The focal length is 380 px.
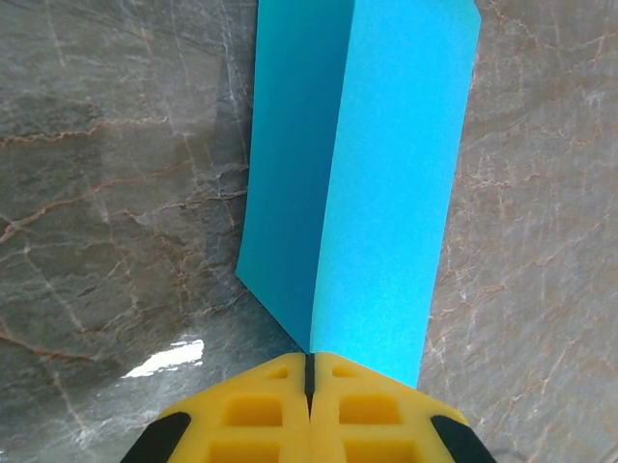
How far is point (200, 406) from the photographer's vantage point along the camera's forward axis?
66 millimetres

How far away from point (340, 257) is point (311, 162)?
0.024 m

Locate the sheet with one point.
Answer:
(387, 194)

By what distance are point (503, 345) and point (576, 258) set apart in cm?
9.4

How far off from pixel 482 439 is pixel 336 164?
8.72 inches

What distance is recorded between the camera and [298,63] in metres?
0.088

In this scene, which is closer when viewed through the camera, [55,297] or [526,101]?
[55,297]

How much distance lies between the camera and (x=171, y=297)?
0.099 meters

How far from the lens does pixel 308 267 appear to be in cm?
8.9

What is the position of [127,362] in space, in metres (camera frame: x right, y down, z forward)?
(-0.045, 0.033, 0.096)

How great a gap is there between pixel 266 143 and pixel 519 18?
14.3 centimetres

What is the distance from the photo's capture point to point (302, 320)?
0.092 meters

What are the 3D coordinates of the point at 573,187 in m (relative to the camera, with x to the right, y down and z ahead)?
(0.166, -0.028, 0.232)

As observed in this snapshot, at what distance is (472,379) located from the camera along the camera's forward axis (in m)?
0.204

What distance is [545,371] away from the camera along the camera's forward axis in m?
0.263

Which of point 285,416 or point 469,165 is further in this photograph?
point 469,165

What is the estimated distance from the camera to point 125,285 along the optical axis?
9.2cm

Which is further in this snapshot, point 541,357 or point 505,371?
point 541,357
